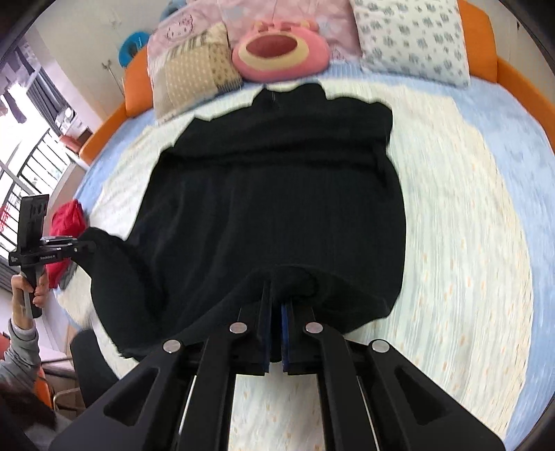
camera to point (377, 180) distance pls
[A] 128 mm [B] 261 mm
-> B
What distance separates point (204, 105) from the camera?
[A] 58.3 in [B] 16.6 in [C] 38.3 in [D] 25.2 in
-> D
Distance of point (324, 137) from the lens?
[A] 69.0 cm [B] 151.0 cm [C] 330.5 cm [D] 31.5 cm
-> D
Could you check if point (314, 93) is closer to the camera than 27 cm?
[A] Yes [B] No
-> B
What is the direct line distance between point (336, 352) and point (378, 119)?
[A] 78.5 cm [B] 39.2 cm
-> B
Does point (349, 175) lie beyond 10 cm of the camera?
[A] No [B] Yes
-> B
